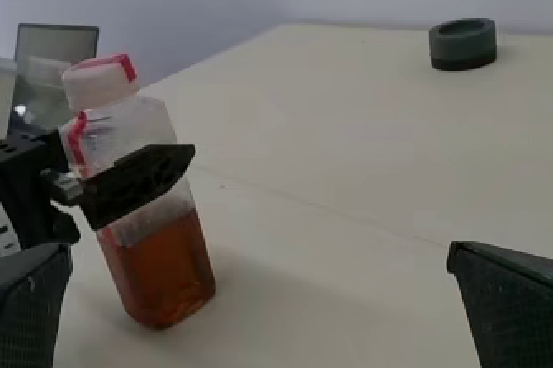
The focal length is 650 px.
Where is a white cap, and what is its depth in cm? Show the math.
Pixel: (101, 80)
Edge pixels: (67, 92), (134, 70)
Span in pixels = √((134 - 67)² + (92 - 70)²) = 71 px
True span ≈ 3.7 cm
Distance = focal length · true span / span in pixels = 650 · 3.7 / 71 = 33.9 cm
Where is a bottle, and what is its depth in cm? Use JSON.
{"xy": [154, 251], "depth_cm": 37.4}
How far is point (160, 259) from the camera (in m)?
0.379
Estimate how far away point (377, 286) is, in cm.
37.9
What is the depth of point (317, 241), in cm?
43.9
